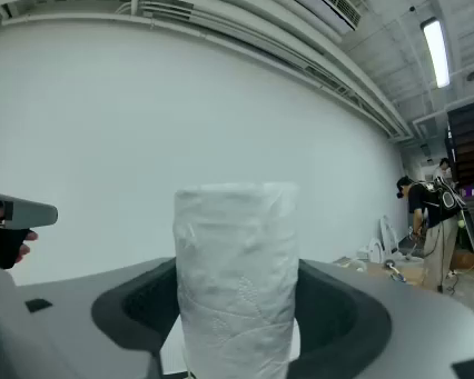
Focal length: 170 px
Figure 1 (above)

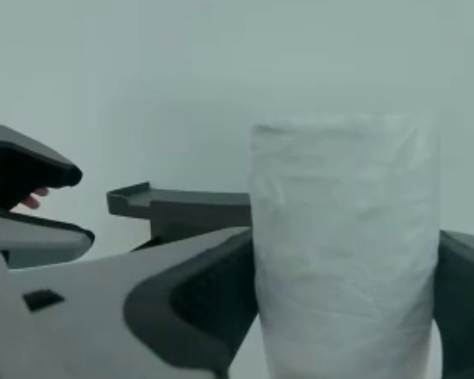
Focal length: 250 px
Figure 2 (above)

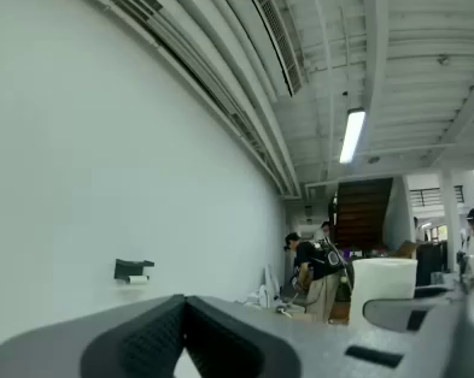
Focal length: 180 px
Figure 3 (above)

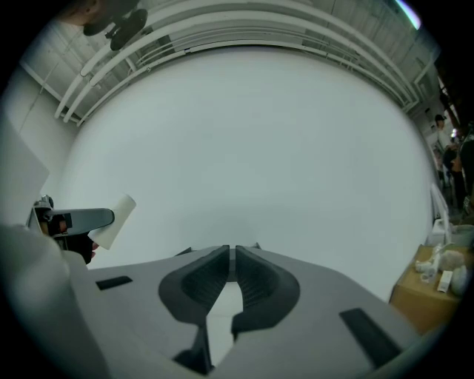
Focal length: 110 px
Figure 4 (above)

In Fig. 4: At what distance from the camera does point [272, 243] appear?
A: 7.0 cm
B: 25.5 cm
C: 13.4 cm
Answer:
B
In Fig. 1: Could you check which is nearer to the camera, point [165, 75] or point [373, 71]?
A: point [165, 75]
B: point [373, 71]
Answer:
A
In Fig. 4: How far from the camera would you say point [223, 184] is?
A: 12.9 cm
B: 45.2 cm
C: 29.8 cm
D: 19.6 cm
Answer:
C
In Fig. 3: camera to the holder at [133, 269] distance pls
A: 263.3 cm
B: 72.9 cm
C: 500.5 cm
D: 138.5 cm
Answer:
B
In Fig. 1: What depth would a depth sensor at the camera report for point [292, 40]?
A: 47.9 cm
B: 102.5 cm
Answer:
B
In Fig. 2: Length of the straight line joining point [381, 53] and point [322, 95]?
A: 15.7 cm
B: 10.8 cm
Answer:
B
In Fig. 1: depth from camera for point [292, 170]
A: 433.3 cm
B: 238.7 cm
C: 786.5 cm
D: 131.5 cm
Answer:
D
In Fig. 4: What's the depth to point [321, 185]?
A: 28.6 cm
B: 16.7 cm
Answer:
A
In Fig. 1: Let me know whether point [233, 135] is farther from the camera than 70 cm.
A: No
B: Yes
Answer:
B
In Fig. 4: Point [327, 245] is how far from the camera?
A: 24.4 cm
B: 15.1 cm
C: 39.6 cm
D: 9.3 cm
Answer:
A
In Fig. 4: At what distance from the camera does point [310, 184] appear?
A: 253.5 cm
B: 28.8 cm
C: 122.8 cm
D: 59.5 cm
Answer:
B
